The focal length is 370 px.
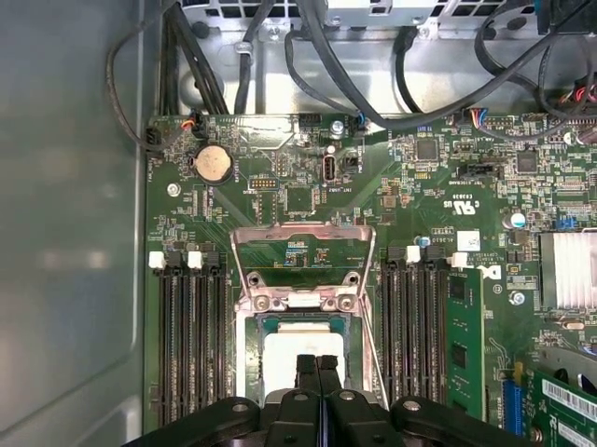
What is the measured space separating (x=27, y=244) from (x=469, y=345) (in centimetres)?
19.2

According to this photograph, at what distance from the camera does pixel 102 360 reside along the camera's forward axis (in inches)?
6.66

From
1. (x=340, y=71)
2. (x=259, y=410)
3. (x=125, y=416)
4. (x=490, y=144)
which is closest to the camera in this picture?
(x=259, y=410)

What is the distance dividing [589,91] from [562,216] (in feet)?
0.234

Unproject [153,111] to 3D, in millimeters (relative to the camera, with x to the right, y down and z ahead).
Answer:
(-86, -71, 223)

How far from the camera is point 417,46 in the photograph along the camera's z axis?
0.231 m

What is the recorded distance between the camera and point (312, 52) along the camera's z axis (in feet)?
0.759

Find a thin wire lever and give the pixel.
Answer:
(374, 352)

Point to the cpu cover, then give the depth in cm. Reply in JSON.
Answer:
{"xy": [303, 234], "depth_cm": 21.1}

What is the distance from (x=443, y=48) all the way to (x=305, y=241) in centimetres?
15.1

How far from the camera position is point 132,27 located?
0.658 ft

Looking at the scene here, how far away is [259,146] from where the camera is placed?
0.214 metres

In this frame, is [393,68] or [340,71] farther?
[393,68]

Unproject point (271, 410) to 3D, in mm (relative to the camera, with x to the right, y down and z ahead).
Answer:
(-7, 54, 108)

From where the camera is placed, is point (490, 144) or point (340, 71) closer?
point (340, 71)

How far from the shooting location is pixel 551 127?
20.9 cm

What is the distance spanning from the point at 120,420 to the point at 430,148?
8.77 inches

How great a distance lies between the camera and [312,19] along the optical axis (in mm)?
147

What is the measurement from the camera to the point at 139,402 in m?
0.205
